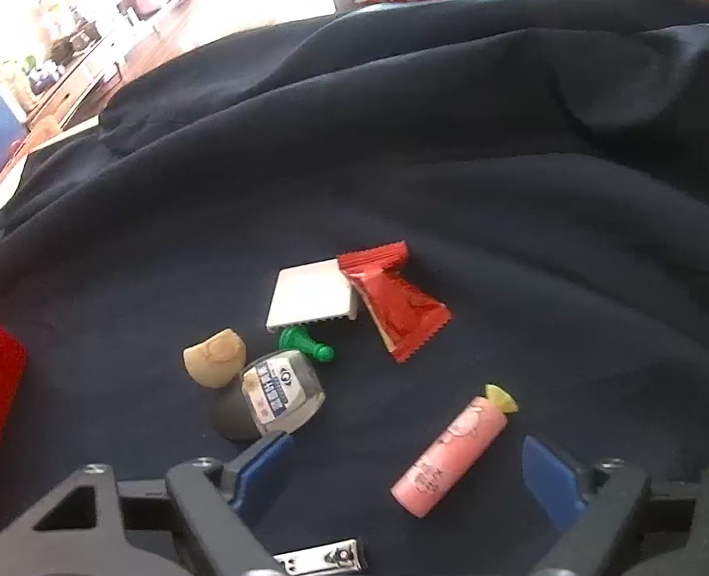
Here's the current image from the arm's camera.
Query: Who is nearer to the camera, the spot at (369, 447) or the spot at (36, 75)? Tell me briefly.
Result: That would be the spot at (369, 447).
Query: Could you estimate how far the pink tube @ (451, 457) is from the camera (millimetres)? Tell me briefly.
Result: 173 mm or so.
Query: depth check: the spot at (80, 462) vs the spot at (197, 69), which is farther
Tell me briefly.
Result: It's the spot at (197, 69).
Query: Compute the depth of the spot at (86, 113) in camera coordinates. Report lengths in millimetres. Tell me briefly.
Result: Around 2461 mm.
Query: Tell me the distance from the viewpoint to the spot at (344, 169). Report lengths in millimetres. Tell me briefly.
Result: 284 mm from the camera.
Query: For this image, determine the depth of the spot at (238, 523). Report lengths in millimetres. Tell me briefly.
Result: It's about 69 mm away.
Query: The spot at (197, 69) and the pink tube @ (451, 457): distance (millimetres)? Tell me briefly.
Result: Roughly 369 mm in a straight line.
